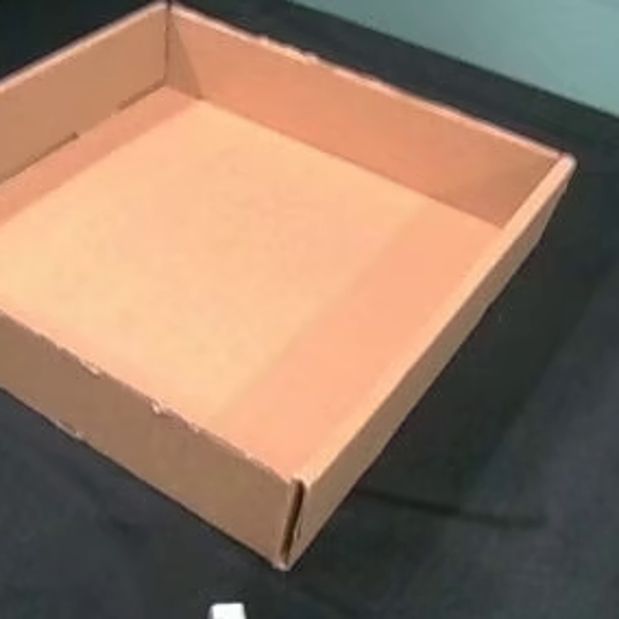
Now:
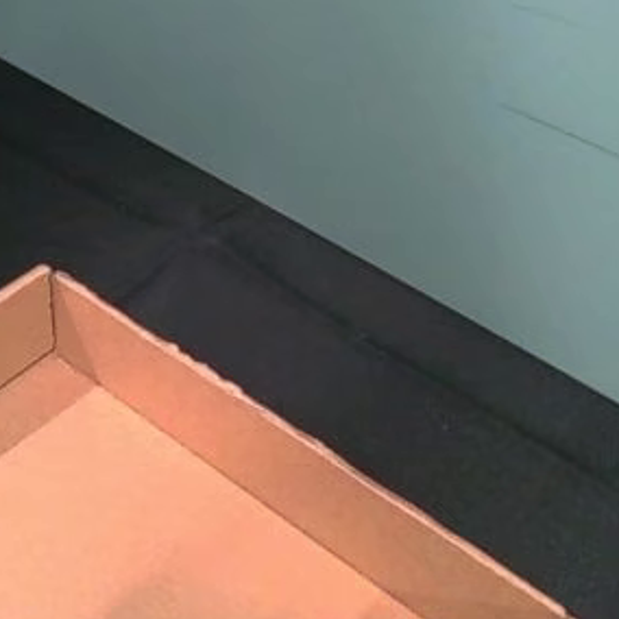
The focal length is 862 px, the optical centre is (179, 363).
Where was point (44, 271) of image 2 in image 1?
[162, 6]
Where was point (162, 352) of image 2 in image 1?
[256, 46]
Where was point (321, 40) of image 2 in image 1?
out of view
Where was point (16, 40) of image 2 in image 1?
out of view
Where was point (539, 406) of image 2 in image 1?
[530, 106]
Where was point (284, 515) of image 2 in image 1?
[351, 159]
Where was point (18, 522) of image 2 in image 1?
[162, 166]
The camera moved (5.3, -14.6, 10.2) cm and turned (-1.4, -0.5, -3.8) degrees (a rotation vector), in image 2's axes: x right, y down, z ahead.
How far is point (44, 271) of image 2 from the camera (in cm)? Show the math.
In image 1: (162, 6)
Lens distortion: small
With the camera's turn undone = (162, 6) rotated by (1.4, 0.5, 3.8) degrees = (194, -19)
Shift in y = -19 - 271 = -290 px
Pixels from centre = -19 - 363 = -382 px
Depth = (focal length * move down - pixels from centre * move ahead) / shift = (862 * (-14.6) - (-382) * 10.2) / (-290) = (-12585.2 - (-3896.4)) / (-290) = -8688.8 / (-290) = 30.0 cm
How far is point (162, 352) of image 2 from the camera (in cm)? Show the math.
In image 1: (256, 46)
Lens distortion: small
With the camera's turn undone = (256, 46) rotated by (1.4, 0.5, 3.8) degrees = (286, 28)
Shift in y = 28 - 352 = -324 px
Pixels from centre = 28 - 363 = -335 px
Depth = (focal length * move down - pixels from centre * move ahead) / shift = (862 * (-14.6) - (-335) * 10.2) / (-324) = (-12585.2 - (-3417)) / (-324) = -9168.2 / (-324) = 28.3 cm
